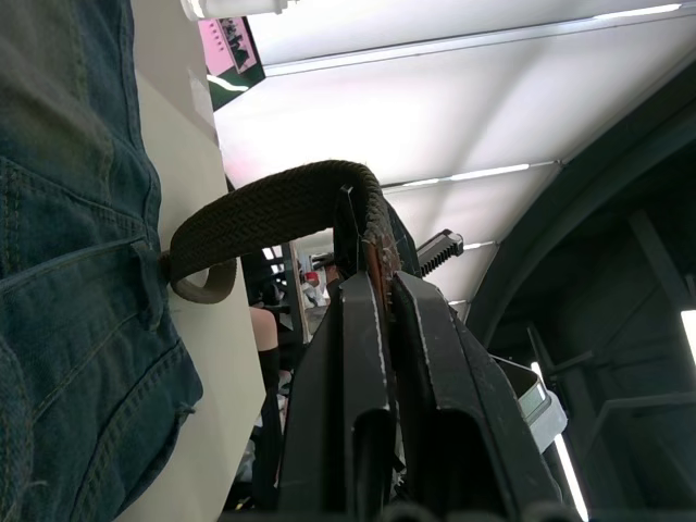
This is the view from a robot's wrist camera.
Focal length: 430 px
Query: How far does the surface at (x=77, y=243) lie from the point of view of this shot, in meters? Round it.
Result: 0.21 meters
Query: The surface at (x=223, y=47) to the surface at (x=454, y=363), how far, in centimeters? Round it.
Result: 116 centimeters
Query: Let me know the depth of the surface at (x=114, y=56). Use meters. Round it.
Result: 0.30 meters
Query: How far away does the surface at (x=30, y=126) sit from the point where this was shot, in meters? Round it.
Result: 0.19 meters
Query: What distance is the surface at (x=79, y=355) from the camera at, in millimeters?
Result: 168 millimeters
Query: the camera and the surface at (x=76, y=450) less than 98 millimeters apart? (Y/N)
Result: N
